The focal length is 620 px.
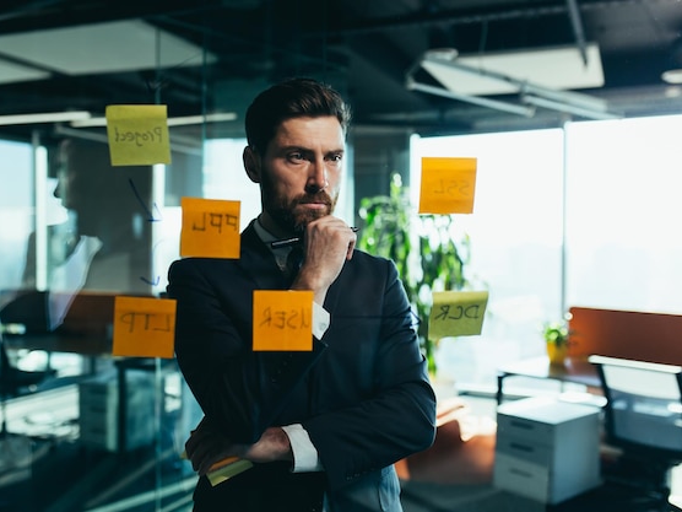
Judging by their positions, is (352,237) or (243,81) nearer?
(352,237)

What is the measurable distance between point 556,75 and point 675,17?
2515 mm

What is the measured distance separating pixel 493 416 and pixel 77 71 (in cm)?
398

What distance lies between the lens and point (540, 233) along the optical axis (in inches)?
95.4

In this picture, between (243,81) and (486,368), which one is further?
(243,81)

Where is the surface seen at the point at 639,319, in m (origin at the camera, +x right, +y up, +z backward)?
(0.99, -0.21, -2.07)

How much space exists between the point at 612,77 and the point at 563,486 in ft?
5.43

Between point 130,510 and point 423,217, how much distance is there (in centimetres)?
202

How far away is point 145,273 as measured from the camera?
428 centimetres

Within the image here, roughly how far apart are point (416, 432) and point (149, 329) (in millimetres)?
648

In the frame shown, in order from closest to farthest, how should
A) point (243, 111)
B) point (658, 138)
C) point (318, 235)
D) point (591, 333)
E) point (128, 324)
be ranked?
point (318, 235) < point (128, 324) < point (658, 138) < point (591, 333) < point (243, 111)

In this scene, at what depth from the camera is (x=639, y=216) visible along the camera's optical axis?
2.03 meters

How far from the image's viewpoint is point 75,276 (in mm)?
3736

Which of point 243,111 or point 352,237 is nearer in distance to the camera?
point 352,237

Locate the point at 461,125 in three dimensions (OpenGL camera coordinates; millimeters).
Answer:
(405, 436, -2090)

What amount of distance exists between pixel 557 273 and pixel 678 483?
7.95ft

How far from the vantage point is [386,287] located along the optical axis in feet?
3.91

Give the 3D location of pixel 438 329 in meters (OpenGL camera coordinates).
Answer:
(0.22, -0.17, -1.43)

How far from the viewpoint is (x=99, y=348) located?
3394 millimetres

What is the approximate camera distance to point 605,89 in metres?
2.58

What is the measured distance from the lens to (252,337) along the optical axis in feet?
3.62

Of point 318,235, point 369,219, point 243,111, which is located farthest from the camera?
point 369,219

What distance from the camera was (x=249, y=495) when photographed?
1089mm
